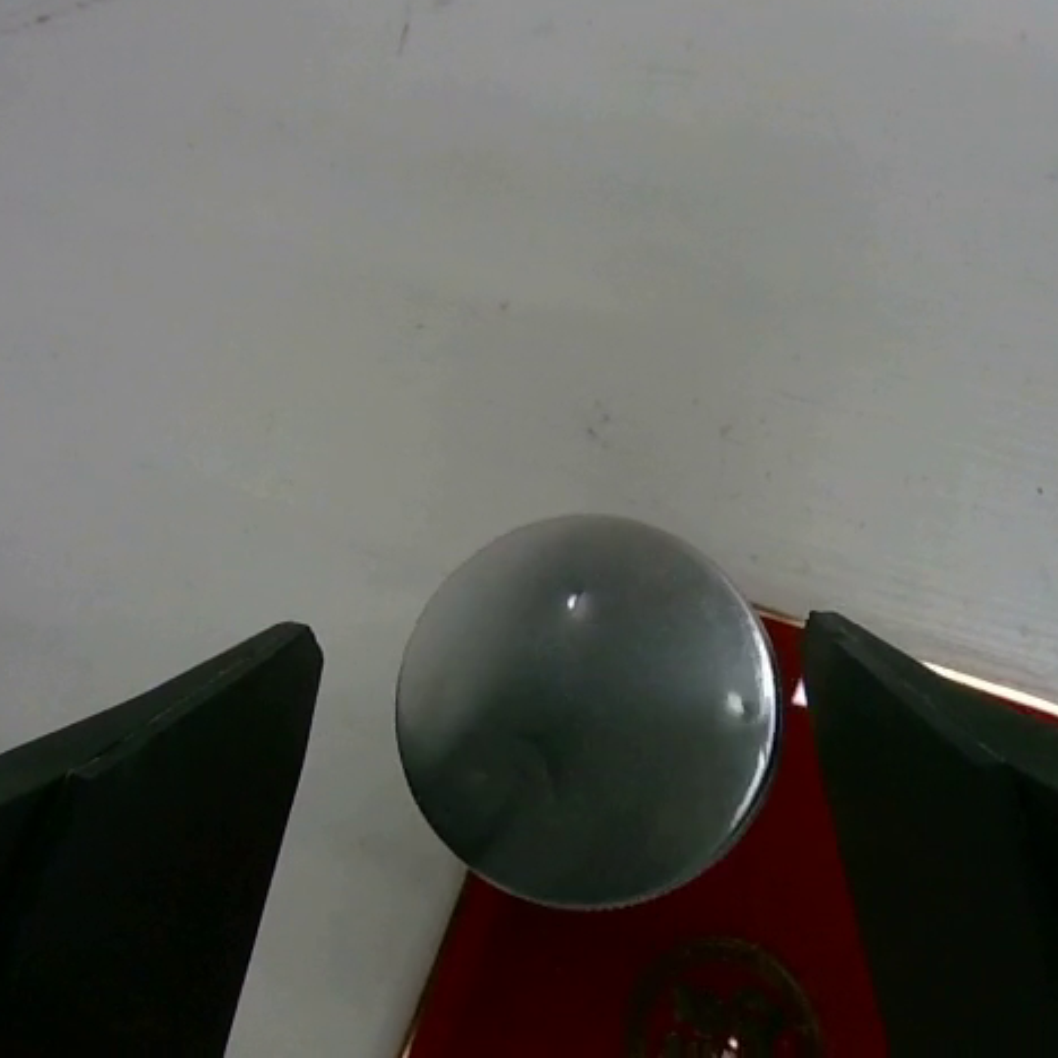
Jaw opening for the silver lid, in centimeters? -> 5.6 centimeters
How far does the camera sit from the silver lid, in centimeters? -> 12.9 centimeters
